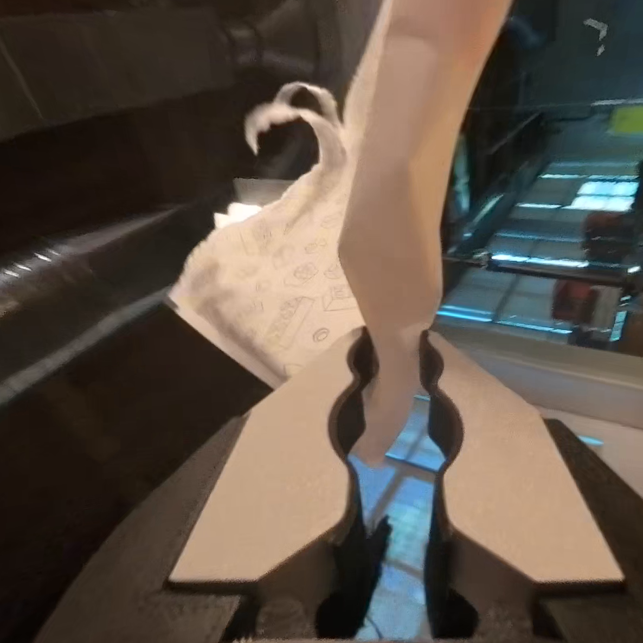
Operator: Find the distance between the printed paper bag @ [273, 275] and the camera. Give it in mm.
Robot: About 223 mm.
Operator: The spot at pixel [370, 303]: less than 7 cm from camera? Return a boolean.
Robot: False
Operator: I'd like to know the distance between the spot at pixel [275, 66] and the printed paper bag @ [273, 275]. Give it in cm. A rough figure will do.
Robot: About 291 cm.
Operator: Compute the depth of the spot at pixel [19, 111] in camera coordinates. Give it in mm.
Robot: About 1844 mm.
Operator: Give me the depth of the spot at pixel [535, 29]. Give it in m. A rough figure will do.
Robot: About 4.66 m.
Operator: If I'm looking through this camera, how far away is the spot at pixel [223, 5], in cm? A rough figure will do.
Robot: About 251 cm.
